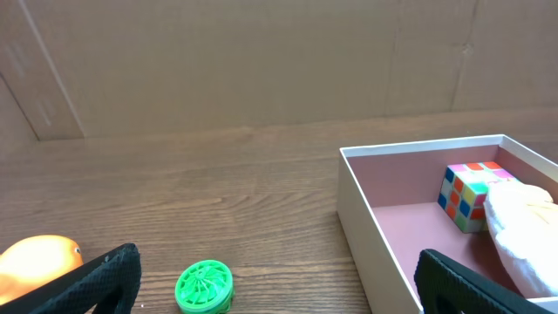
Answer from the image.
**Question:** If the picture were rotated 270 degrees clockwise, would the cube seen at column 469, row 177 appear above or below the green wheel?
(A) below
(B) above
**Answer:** B

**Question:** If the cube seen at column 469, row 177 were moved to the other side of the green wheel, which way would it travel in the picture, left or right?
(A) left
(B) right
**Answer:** A

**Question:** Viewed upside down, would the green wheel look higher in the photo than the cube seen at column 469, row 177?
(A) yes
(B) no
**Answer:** A

